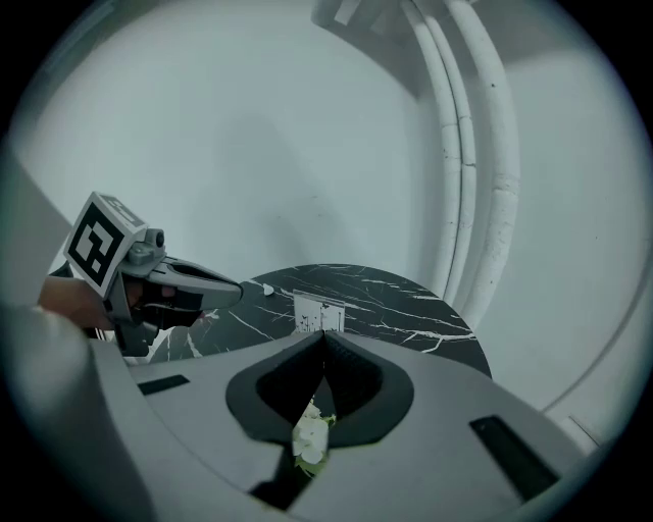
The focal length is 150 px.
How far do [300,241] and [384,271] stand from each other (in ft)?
1.177

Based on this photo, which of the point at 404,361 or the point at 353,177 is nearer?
the point at 404,361

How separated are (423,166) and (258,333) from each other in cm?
99.3

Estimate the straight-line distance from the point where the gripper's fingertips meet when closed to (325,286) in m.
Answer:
0.395

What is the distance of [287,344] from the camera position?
8.5cm

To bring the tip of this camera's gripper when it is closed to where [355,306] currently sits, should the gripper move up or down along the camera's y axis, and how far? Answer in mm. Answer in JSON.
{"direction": "down", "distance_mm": 73}

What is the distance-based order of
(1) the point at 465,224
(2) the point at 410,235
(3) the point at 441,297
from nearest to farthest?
(1) the point at 465,224
(3) the point at 441,297
(2) the point at 410,235

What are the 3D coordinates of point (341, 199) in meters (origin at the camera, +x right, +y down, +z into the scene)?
(0.060, -0.252, 0.627)

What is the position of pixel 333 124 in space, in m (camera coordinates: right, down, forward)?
(0.025, -0.548, 0.513)

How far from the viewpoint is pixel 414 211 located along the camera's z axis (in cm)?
73.3

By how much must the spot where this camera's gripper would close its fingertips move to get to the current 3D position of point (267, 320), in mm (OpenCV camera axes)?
(-148, 109, 266)

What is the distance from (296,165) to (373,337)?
623mm

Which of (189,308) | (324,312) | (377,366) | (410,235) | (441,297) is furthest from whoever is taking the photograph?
(410,235)

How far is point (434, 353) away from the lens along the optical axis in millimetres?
227

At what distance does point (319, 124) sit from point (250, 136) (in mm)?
275

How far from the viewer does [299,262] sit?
674 mm

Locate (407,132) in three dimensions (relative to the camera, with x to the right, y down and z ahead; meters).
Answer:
(0.397, -0.627, 0.582)

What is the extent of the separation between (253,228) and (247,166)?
245 millimetres

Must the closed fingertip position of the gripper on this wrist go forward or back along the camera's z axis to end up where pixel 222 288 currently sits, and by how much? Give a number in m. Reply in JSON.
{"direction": "forward", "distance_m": 0.039}

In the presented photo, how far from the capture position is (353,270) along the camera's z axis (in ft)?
1.915

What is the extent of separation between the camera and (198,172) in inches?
17.67

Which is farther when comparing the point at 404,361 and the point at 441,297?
the point at 441,297

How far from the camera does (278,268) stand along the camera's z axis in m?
0.659

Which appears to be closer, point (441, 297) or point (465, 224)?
point (465, 224)

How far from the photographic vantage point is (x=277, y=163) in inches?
20.53

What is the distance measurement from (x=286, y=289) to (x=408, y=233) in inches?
26.66

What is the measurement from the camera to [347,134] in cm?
53.8
